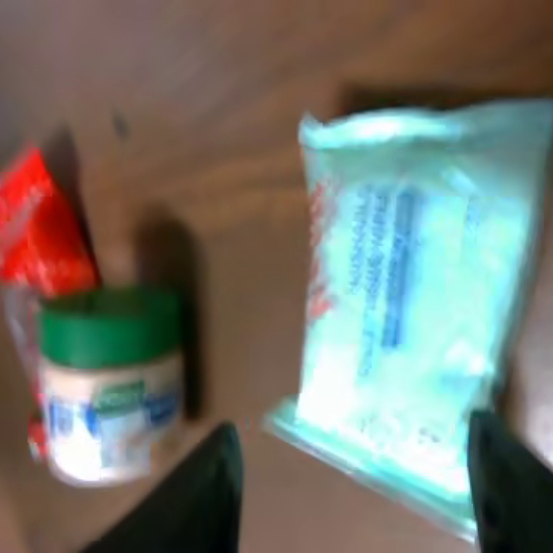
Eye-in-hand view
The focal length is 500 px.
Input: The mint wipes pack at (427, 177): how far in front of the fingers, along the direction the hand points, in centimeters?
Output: 8.2
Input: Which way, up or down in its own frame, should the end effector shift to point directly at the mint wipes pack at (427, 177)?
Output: up
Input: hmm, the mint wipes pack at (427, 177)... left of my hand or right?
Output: right
